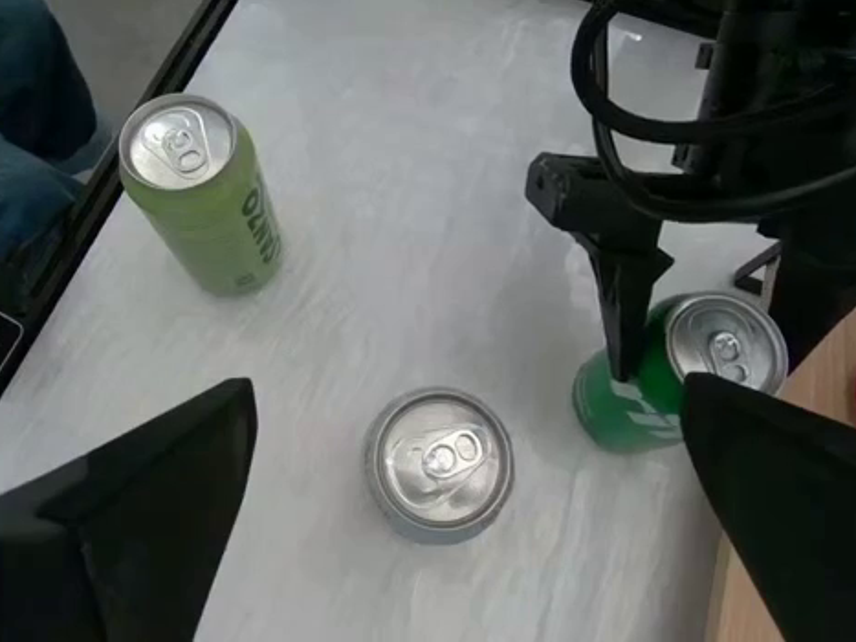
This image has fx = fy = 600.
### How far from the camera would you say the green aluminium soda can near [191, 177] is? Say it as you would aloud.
twenty-eight centimetres

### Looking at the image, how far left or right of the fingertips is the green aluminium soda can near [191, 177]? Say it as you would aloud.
left eleven centimetres

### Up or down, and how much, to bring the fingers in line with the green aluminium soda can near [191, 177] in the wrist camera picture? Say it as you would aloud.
up two centimetres

